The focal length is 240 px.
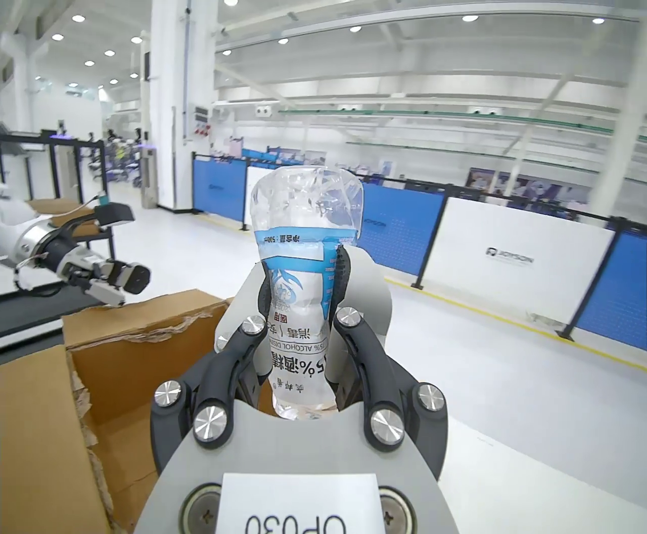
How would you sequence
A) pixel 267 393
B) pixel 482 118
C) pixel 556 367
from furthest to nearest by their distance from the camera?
pixel 482 118
pixel 556 367
pixel 267 393

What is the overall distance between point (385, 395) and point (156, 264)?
2729mm

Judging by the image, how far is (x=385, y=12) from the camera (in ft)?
10.461

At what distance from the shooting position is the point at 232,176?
4.031m

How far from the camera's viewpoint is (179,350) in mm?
399

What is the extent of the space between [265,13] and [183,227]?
381.9 centimetres

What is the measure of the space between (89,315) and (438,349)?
192.4 centimetres

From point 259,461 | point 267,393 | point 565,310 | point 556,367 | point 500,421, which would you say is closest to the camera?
point 259,461

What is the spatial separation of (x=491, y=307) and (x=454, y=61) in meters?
3.793

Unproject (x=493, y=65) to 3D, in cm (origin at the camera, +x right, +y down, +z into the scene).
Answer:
(278.3, -290.9, 333.4)

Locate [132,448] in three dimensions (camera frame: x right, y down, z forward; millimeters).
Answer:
(-246, 265, 329)

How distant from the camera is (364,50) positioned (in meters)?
4.070

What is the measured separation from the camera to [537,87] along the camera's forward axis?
3.203 meters

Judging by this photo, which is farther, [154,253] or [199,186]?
[199,186]

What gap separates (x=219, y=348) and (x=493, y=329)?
8.582 ft

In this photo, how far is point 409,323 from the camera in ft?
6.494

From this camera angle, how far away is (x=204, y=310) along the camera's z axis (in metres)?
0.415

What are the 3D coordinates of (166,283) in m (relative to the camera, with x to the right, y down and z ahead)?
(-1.211, 0.204, 2.068)

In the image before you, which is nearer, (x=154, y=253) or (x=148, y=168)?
(x=154, y=253)

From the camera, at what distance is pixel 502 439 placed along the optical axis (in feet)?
3.591

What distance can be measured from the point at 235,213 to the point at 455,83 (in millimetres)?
4212

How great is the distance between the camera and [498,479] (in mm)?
359

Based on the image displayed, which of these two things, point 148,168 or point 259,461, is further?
point 148,168
